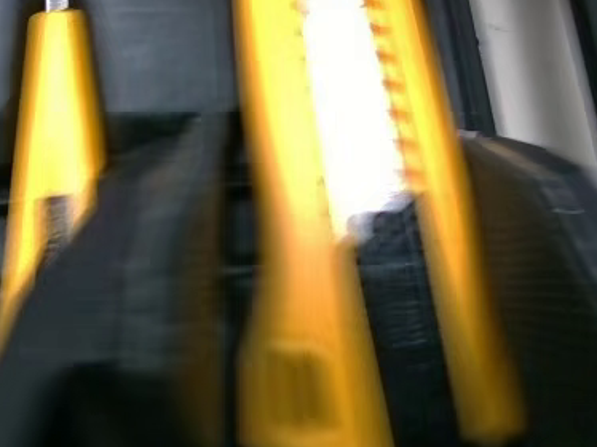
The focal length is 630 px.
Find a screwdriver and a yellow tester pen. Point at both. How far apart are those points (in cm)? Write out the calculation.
Screwdriver: pixel (59, 136), depth ≈ 9.6 cm
Yellow tester pen: pixel (351, 133), depth ≈ 9.1 cm
Gap in the image plane ≈ 4.5 cm
Depth gap = 9.6 - 9.1 = 0.5 cm
Distance = √(gap in the image plane² + depth gap²) = √(4.5² + 0.5²) = 4.5 cm
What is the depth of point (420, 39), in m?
0.10
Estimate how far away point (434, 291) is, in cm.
8.4
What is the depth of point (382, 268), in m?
0.08
